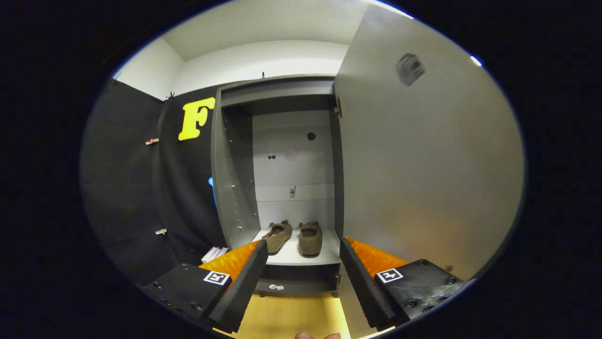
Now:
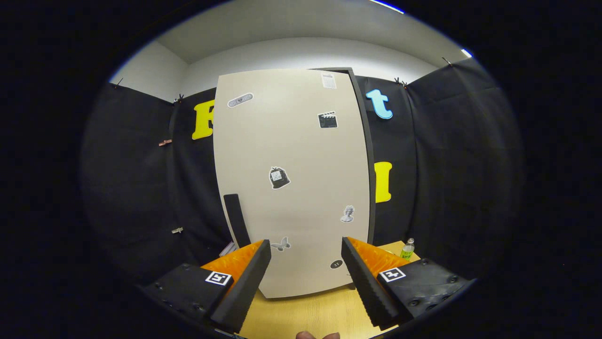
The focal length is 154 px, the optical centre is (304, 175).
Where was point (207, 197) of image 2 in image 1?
[191, 199]
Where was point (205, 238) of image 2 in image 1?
[189, 240]
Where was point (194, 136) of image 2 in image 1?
[180, 137]
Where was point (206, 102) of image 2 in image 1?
[195, 102]
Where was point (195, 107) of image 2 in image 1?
[184, 106]
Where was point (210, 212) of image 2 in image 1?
[193, 215]
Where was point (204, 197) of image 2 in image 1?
[188, 199]
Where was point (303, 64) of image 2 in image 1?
[297, 66]
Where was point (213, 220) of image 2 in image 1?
[196, 223]
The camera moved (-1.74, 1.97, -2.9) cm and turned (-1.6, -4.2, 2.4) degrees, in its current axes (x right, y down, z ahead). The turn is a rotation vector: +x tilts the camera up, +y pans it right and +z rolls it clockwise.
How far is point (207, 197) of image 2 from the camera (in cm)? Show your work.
Match in image 1: (191, 199)
Lens distortion: too large to triangulate
Depth ≈ 85.5 cm
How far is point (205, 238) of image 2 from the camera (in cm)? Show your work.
Match in image 1: (189, 240)
Lens distortion: too large to triangulate
Depth ≈ 85.1 cm
